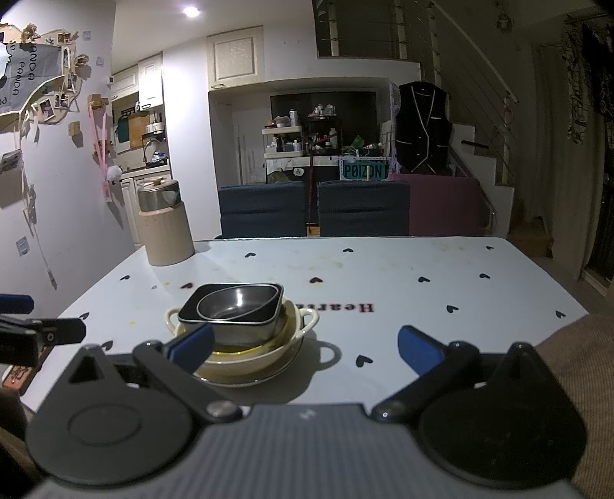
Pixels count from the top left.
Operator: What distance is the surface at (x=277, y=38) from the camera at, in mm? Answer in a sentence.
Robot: Seen from the camera, the surface at (x=277, y=38) lies at a depth of 1611 millimetres.
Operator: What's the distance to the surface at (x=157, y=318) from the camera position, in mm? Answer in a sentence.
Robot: The estimated depth of the surface at (x=157, y=318) from the camera is 483 millimetres.
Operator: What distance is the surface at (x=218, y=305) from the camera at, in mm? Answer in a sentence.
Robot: The distance between the lens and the surface at (x=218, y=305) is 386 millimetres.
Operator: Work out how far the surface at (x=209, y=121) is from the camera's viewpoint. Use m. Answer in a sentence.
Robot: Relative to the camera, the surface at (x=209, y=121) sits at a depth of 1.968 metres.
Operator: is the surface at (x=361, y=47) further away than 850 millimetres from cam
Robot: yep
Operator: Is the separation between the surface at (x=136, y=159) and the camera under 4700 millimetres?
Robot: yep
